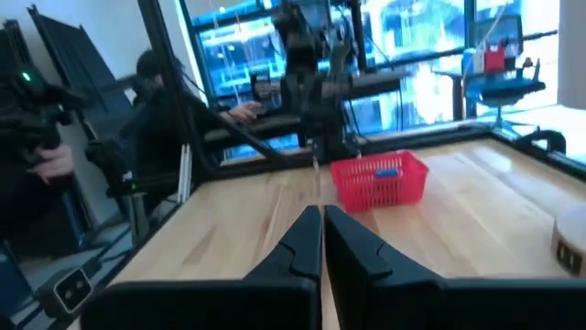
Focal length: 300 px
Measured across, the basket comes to 14.2 centimeters.
